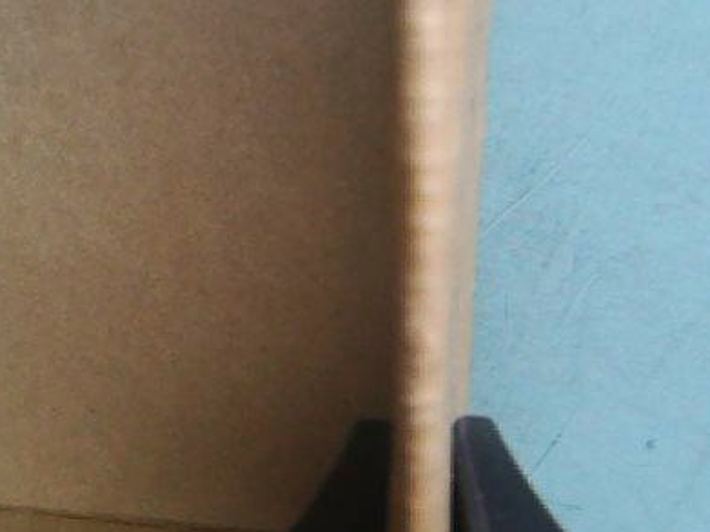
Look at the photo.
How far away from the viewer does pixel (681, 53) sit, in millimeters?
I'd say 359 mm.
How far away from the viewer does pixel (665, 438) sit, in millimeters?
I'd say 343 mm.
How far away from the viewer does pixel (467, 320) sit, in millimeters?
I'd say 345 mm.
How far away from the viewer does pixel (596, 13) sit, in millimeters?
I'd say 360 mm.
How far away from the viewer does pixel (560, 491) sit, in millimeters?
I'd say 342 mm.
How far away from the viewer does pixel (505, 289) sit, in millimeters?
I'd say 349 mm.
